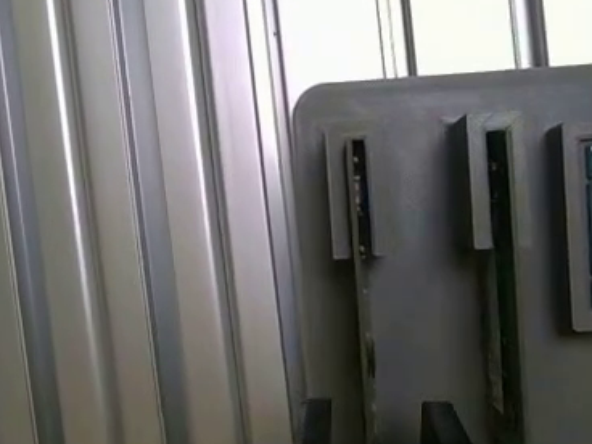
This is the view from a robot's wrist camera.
range to pixel (71, 304): 198 mm
grey holder pixel: (430, 335)
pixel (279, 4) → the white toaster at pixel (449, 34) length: white toaster not visible
pixel (454, 12) depth estimate: 191 mm
